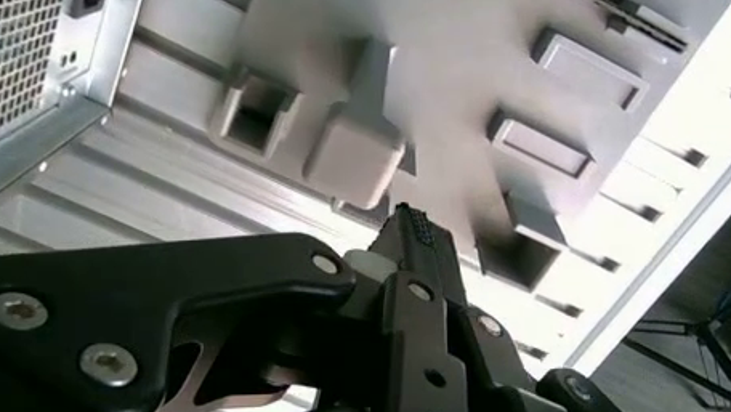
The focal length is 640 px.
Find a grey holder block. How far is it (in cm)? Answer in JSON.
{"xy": [358, 154], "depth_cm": 21.7}
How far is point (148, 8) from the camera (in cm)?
33.1
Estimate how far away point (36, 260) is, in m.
0.09
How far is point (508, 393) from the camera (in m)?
0.10
